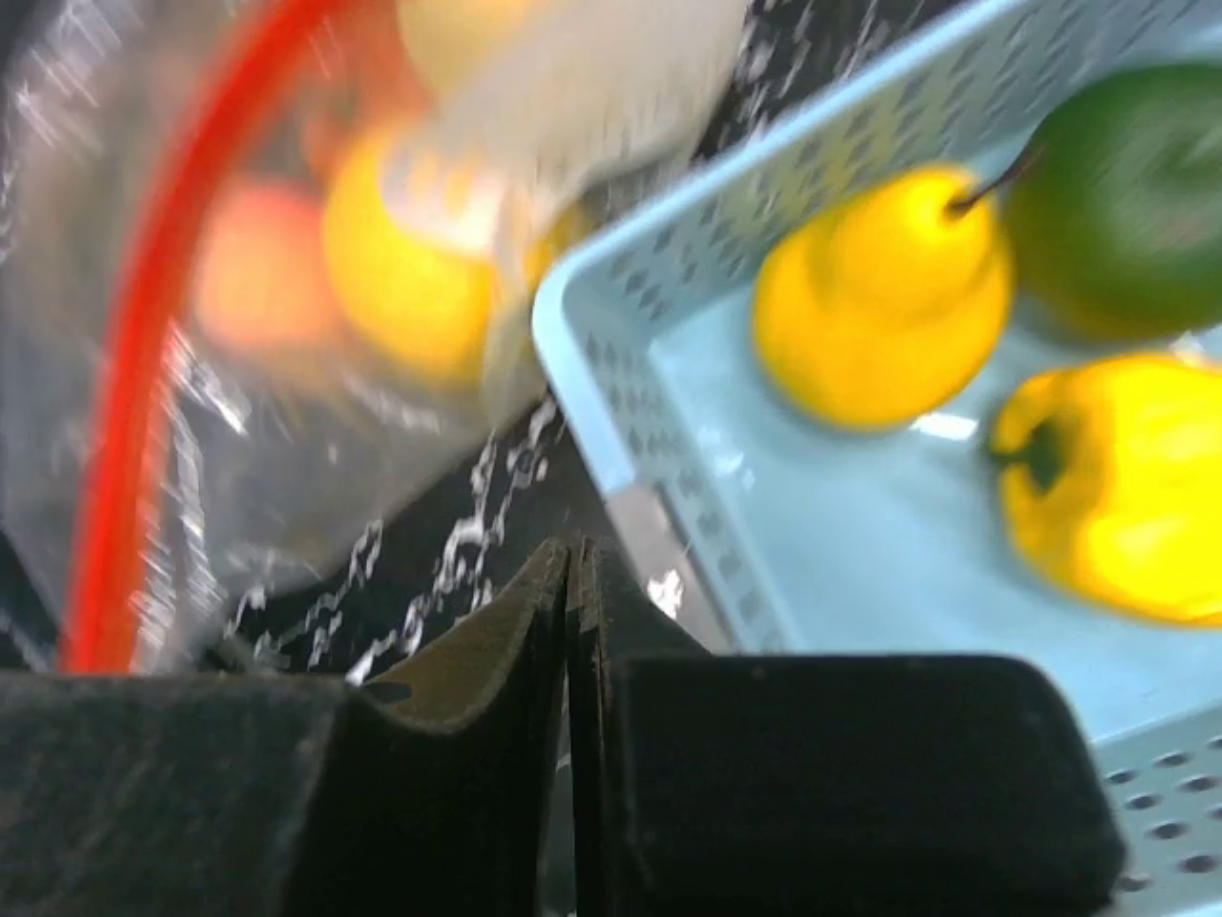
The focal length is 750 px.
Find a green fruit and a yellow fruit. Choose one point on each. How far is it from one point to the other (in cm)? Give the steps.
Green fruit: at (1114, 209), depth ~ 19.3 cm
Yellow fruit: at (884, 297), depth ~ 18.9 cm
Offset in the image plane ~ 6.6 cm
Depth offset = 19.3 - 18.9 = 0.4 cm
Distance = sqrt(offset in the image plane**2 + depth offset**2) = sqrt(6.6**2 + 0.4**2) = 6.6 cm
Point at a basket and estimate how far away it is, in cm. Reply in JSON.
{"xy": [791, 530], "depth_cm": 26.9}
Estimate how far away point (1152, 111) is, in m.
0.19
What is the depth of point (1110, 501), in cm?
18.1
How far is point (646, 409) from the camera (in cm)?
24.7
